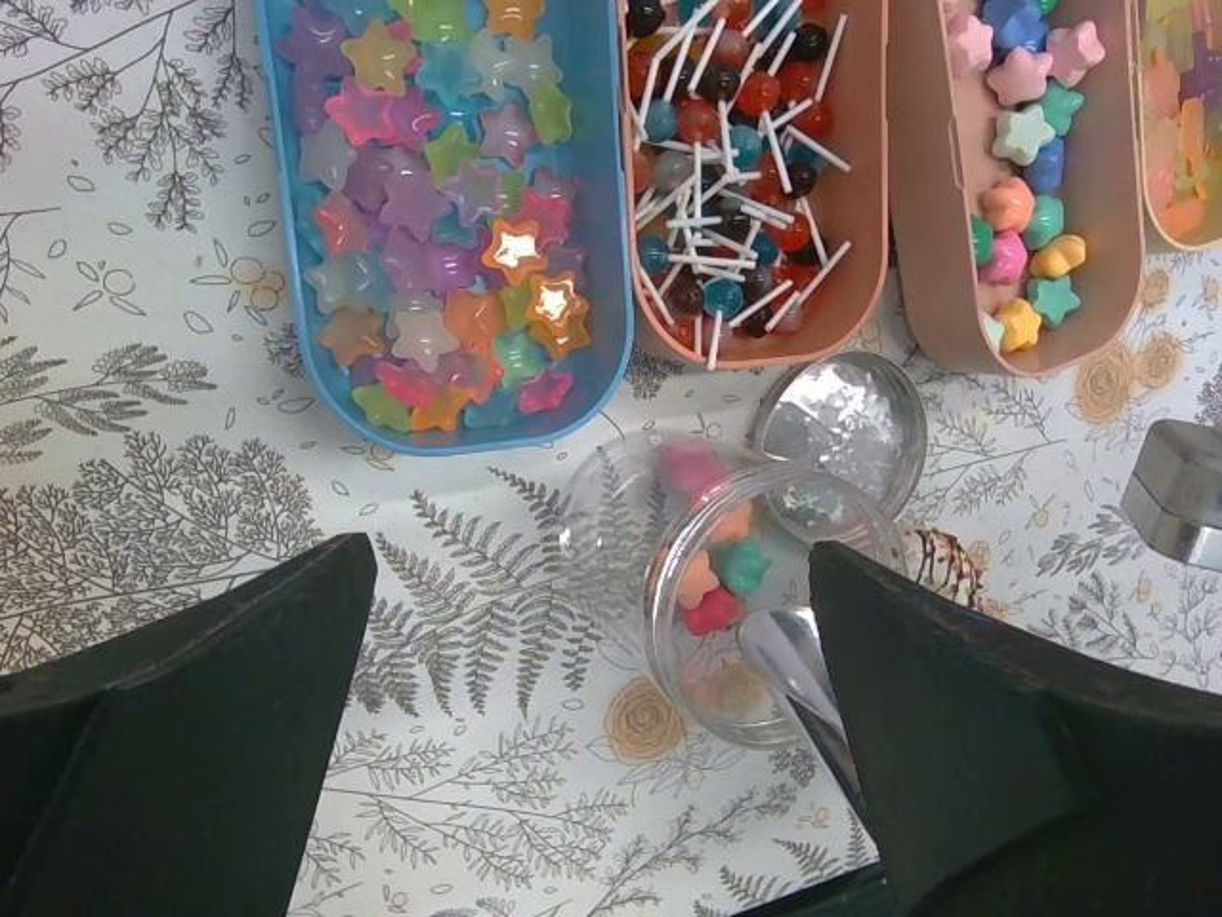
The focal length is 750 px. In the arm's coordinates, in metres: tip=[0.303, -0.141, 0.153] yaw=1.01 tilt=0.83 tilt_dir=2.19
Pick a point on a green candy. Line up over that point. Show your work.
Green candy: at (1045, 224)
Where the gripper would land: (454, 471)
Error right in the image: about 0.257 m
Error up in the image: about 0.101 m
Image right, in the arm's axes = (cos(yaw), sin(yaw)) = (cos(1.01), sin(1.01)) = (0.532, 0.847)
Image up, in the arm's axes = (-sin(yaw), cos(yaw)) = (-0.847, 0.532)
Move = error right * image right + error up * image up = 0.257 * (0.532, 0.847) + 0.101 * (-0.847, 0.532) = (0.051, 0.271) m
Goal = tip + move = (0.303, -0.141) + (0.051, 0.271) = (0.354, 0.130) m
Length of the move = sqrt(0.051^2 + 0.271^2) = 0.276 m
Lined up before moving (within 0.02 m)? 0.276 >= 0.02, so no
